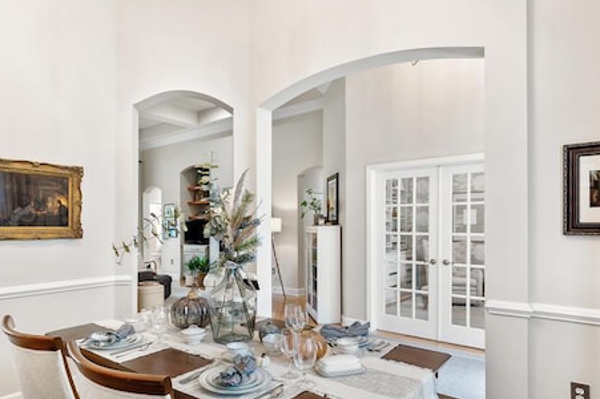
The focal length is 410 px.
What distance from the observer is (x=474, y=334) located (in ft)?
15.2

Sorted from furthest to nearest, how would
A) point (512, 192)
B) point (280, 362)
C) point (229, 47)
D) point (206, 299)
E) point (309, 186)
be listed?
1. point (309, 186)
2. point (229, 47)
3. point (512, 192)
4. point (206, 299)
5. point (280, 362)

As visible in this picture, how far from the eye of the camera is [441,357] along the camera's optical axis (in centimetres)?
193

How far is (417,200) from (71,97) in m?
3.86

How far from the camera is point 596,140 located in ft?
7.73

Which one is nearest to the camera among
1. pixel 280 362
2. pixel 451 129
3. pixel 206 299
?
pixel 280 362

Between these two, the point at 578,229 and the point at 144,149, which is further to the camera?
the point at 144,149

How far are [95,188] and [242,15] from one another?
6.89 feet

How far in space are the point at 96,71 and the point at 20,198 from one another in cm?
126

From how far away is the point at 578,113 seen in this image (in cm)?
241

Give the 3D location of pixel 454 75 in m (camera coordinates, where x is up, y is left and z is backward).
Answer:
(1.35, -1.67, -4.73)

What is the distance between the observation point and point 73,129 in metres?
3.21

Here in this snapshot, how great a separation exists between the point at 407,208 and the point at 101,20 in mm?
3846

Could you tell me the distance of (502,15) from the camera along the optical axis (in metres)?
2.60

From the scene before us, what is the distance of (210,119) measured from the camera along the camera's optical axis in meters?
8.06

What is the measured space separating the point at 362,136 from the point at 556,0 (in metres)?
2.90

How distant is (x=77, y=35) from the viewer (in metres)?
3.28

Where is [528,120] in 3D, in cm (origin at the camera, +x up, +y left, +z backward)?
(45, -131, -253)

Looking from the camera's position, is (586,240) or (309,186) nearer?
(586,240)

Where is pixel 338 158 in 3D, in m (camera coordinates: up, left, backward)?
(0.55, -0.51, -5.78)

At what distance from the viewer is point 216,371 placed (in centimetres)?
153

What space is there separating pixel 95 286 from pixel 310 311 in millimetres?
3654

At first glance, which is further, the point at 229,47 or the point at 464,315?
the point at 464,315
